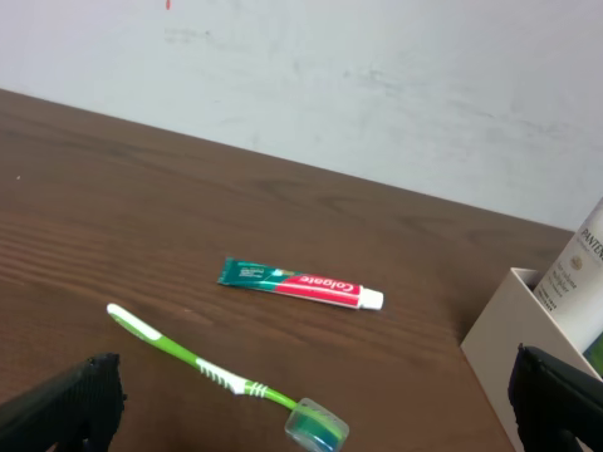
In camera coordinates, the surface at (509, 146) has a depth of 58 centimetres.
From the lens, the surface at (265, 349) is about 31 centimetres away.
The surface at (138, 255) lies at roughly 37 centimetres from the camera.
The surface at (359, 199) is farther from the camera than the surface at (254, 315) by 23 centimetres.
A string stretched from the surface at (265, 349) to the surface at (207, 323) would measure 5 centimetres.
